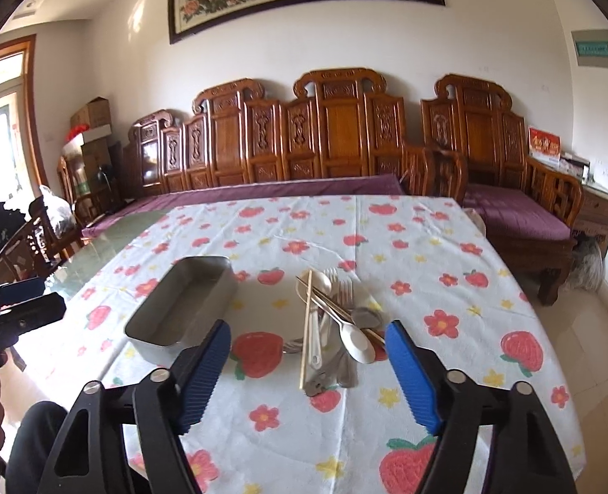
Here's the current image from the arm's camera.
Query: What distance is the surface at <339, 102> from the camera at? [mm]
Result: ~1246 millimetres
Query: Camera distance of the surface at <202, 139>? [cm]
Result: ~148.0 centimetres
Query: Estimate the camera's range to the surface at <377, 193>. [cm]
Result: ~107.7 centimetres
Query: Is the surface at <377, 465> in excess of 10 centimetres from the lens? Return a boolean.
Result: true
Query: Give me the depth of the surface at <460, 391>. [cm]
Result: ~6.0 centimetres
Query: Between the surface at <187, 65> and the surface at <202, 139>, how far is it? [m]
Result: ~0.593 metres
